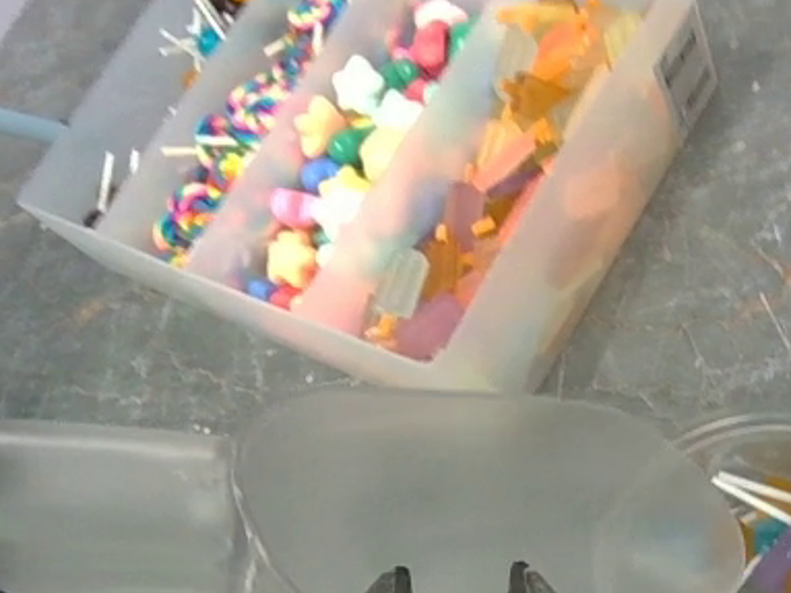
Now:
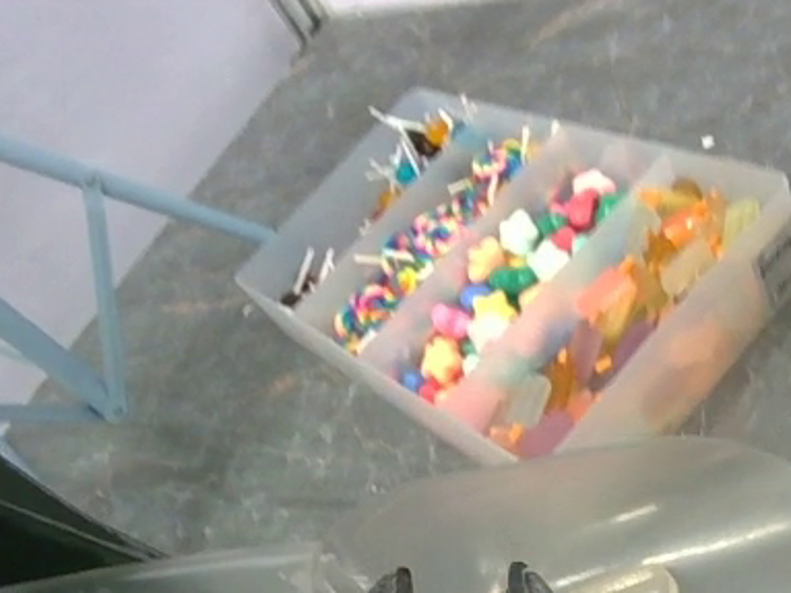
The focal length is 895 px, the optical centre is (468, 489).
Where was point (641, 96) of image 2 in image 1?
out of view
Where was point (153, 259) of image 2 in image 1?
out of view
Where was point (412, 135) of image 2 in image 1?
out of view
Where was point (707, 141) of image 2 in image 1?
out of view
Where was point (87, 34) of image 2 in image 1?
out of view
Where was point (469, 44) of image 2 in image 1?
out of view
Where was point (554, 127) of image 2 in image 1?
out of view
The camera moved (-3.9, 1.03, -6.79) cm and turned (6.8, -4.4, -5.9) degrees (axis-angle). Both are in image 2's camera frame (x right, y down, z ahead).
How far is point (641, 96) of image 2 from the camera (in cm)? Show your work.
Same point in image 1: out of view, so can't triangulate
Estimated depth: about 54.8 cm
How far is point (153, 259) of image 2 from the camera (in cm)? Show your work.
Same point in image 1: out of view, so can't triangulate
Estimated depth: about 73.2 cm
